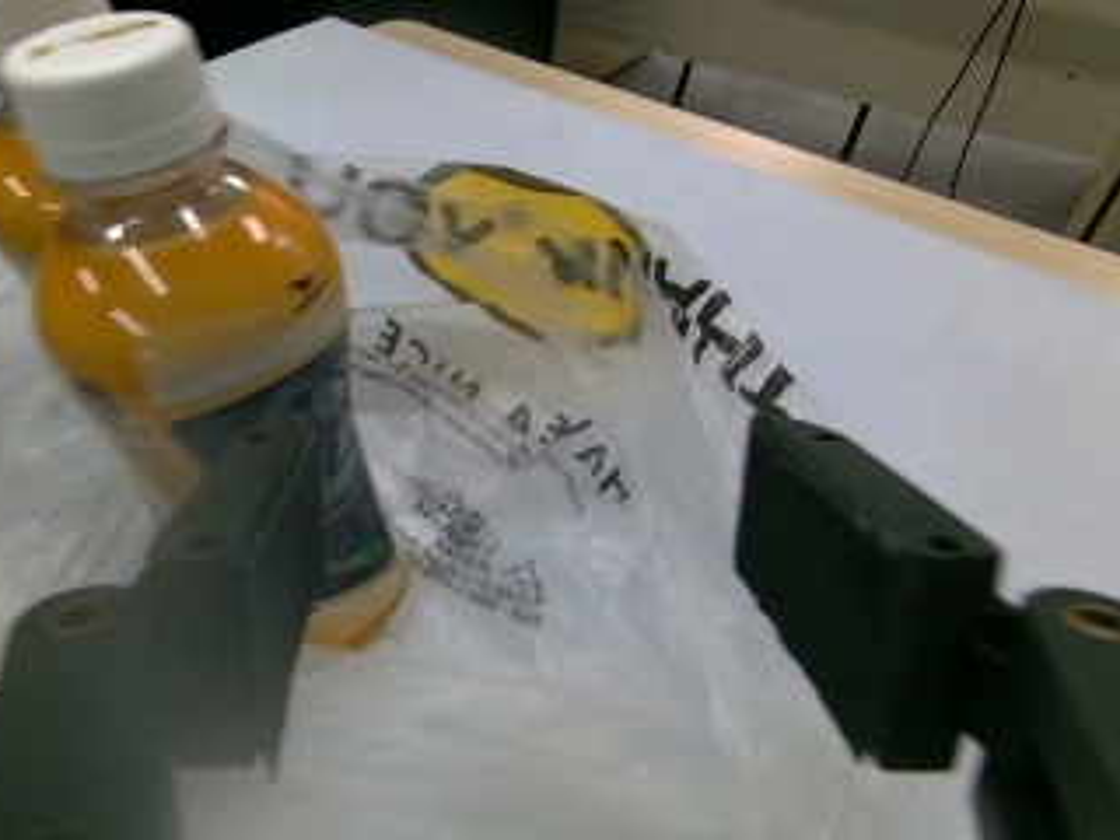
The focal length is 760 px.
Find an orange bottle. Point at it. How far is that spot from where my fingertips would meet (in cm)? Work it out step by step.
Where the fingertips would meet: pixel (524, 463), depth ≈ 11.2 cm
Orange bottle: pixel (190, 295), depth ≈ 13.3 cm
Ahead = object depth - fingertip depth = 13.3 - 11.2 = 2.1 cm
Right of the fingertips ≈ -5.7 cm
Down from the fingertips ≈ -2.8 cm
Total distance = √(ahead² + right² + down²) = √(2.1² + (-5.7)² + (-2.8)²) = 6.7 cm
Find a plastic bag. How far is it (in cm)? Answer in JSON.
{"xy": [575, 698], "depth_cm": 20.7}
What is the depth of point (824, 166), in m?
0.426
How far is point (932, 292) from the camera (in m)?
0.319
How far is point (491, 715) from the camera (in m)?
0.205
